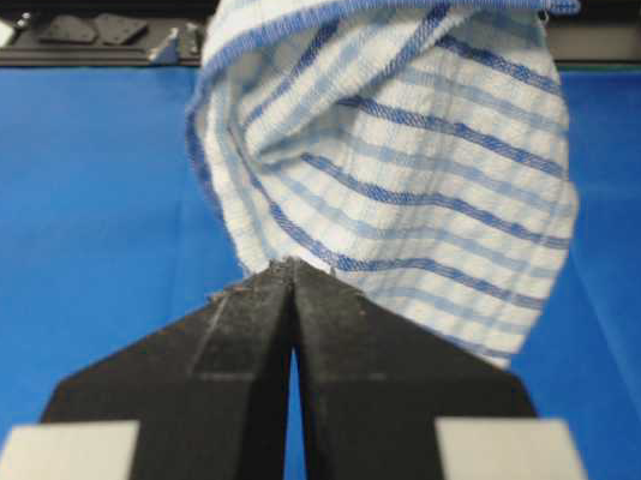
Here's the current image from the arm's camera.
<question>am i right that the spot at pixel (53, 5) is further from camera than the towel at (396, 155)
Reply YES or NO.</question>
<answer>YES</answer>
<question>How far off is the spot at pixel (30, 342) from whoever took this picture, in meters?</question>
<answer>0.467m</answer>
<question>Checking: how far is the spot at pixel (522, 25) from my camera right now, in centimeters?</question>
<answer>26.0cm</answer>
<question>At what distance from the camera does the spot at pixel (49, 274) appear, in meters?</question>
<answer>0.515m</answer>
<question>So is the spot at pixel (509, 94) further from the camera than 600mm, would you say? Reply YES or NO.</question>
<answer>NO</answer>
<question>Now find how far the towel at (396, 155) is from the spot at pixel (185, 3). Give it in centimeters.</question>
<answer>67.3cm</answer>
